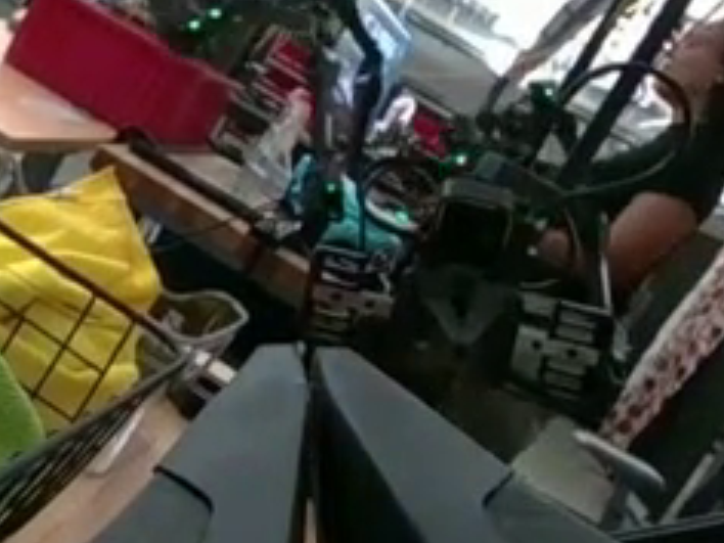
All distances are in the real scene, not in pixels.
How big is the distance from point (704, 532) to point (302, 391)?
2.461 feet

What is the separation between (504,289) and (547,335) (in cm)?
3.9

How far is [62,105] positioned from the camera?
6.548 feet

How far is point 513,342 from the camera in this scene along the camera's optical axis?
23.88 inches

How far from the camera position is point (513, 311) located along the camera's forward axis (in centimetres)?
60.3

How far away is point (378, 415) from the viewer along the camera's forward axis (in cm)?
8.8

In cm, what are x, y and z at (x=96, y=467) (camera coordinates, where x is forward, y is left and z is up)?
(60.0, 16.4, -12.1)

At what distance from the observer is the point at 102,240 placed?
0.630m

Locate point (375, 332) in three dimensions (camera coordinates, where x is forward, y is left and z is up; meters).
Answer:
(0.622, -0.006, -0.037)

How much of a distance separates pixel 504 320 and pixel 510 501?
1.723 feet

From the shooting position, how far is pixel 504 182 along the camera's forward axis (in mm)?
665

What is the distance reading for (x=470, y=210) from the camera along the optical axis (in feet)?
2.043

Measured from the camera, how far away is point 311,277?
2.053ft

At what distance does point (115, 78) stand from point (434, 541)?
7.076ft

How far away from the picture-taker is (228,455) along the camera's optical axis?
0.253ft

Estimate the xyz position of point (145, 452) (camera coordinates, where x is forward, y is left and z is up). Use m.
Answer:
(0.660, 0.146, -0.121)
